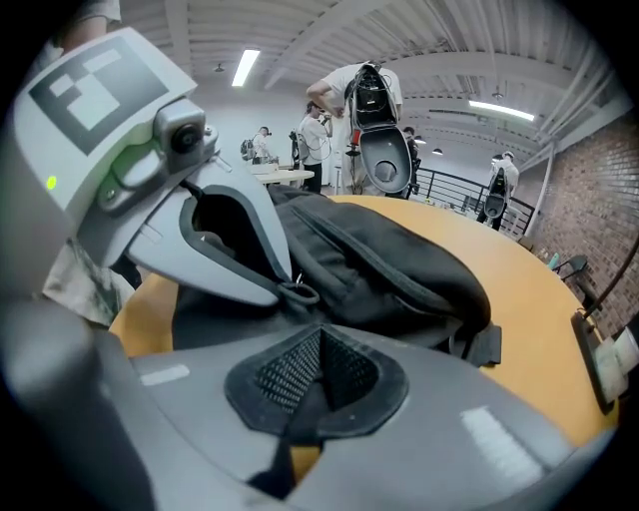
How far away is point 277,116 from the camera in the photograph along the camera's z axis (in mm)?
3163

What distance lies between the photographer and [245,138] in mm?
3077

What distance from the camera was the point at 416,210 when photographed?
1.581 ft

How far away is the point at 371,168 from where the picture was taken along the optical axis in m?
0.92

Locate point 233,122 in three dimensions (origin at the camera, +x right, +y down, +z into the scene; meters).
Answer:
(-2.156, -3.223, 2.708)

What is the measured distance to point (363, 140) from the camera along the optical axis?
2.842 ft

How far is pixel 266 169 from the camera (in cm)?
133.5

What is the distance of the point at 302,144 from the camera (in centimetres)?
180.5

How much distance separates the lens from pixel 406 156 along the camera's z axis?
840mm

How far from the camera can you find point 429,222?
0.42 metres
